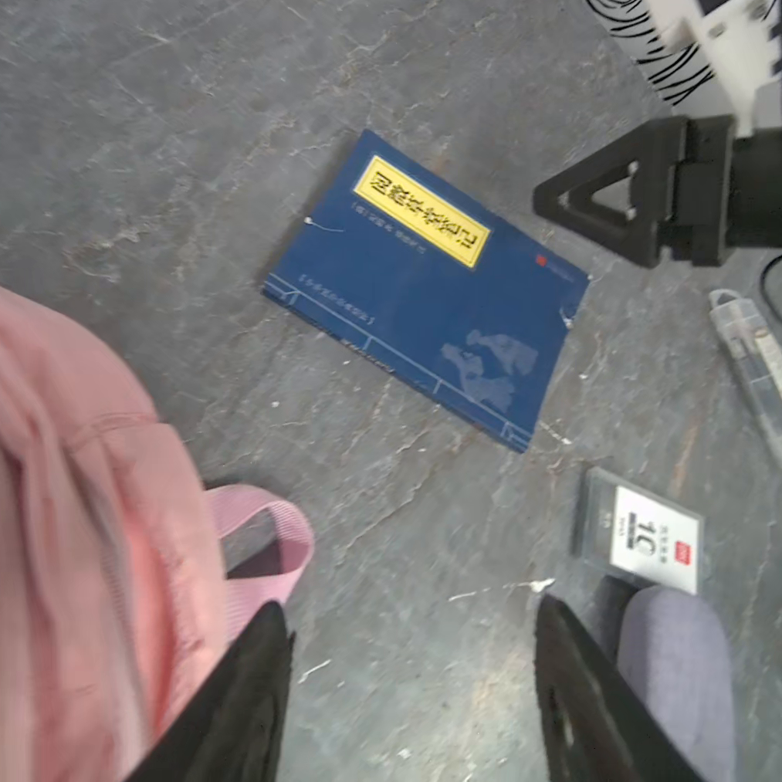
Question: side-to-side offset of the lilac pouch seen at (673, 648) from fingertips
Answer in a sentence.
Answer: The side-to-side move that centers the gripper on the lilac pouch seen at (673, 648) is 14.2 cm right.

Question: Depth to the lilac pouch seen at (673, 648), please. Answer in a sentence.
Answer: Looking through the camera, the lilac pouch seen at (673, 648) is about 28.1 cm away.

Question: Gripper-frame vertical error to the lilac pouch seen at (673, 648)? Answer in a sentence.
Answer: To bring the jaws onto the lilac pouch seen at (673, 648) vertically in the wrist view, the gripper should travel 18.4 cm down.

